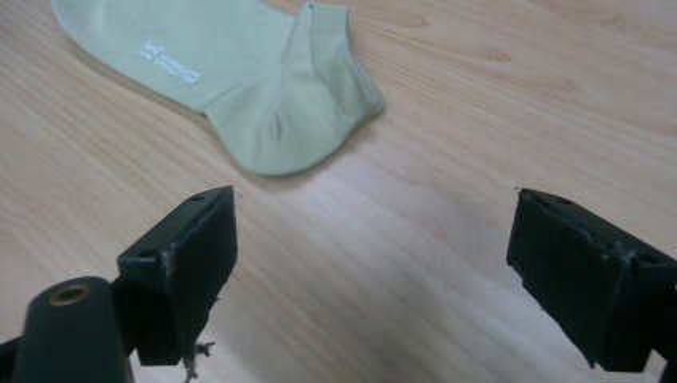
> Which has more distance from the camera: the point at (203, 136) or the point at (540, 300)?
point at (203, 136)
> Which of the point at (150, 259) and the point at (280, 248) is at the front, depth-wise?
point at (150, 259)
> Give the depth of the point at (363, 104) relative to the camera. (in millimetres) Leave out the unit.
165
> How much farther into the scene does the point at (75, 161) lie than the point at (326, 264)? (in millimetres) Leave out the unit.
25
> Judging from the image, how far is the point at (363, 104) from the point at (75, 161)? (in millimetres) Leave out the unit.
137
